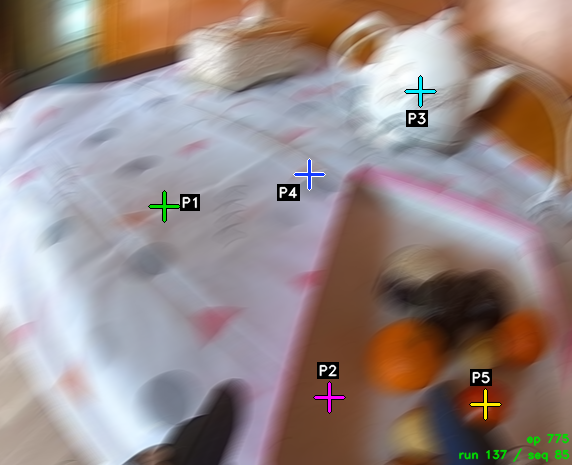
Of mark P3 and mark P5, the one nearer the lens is mark P5.
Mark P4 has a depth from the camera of 335 mm.
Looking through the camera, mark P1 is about 280 mm away.
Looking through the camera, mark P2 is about 168 mm away.
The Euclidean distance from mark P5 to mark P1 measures 274 mm.
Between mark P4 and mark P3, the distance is 179 mm.
